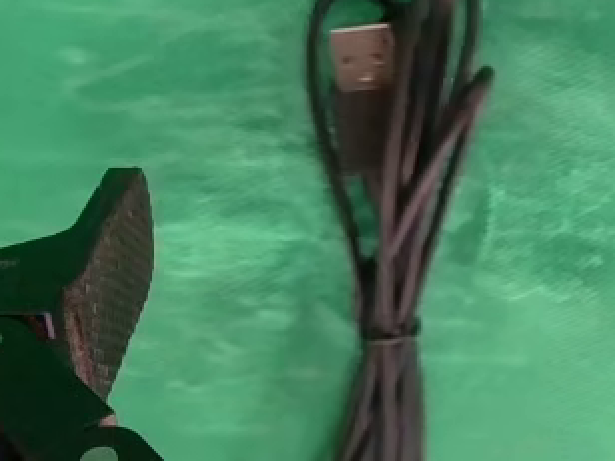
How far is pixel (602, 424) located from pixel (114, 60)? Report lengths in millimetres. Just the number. 145
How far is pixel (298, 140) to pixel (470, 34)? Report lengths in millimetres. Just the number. 43
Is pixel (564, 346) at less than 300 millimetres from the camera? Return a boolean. true
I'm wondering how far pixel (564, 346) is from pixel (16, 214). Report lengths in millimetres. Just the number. 128
